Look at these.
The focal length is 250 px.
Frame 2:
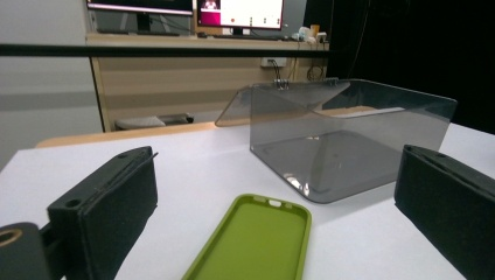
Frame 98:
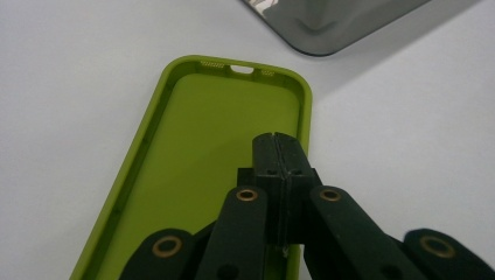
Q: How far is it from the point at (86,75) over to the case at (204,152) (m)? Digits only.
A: 0.09
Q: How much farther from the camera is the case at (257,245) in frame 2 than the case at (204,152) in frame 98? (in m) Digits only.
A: 0.09
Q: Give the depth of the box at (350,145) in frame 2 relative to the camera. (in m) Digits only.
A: 0.26
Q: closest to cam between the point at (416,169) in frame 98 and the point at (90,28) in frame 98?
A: point at (416,169) in frame 98
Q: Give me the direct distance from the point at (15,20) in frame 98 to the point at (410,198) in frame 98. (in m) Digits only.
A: 0.25
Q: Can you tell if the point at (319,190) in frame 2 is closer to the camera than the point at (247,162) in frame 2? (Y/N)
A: Y
